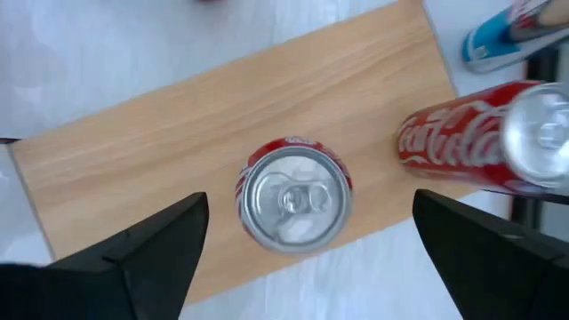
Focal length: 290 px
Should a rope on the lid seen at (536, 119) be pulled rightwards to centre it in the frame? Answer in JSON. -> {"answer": "no"}
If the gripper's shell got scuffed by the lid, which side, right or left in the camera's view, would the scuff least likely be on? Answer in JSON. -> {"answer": "left"}
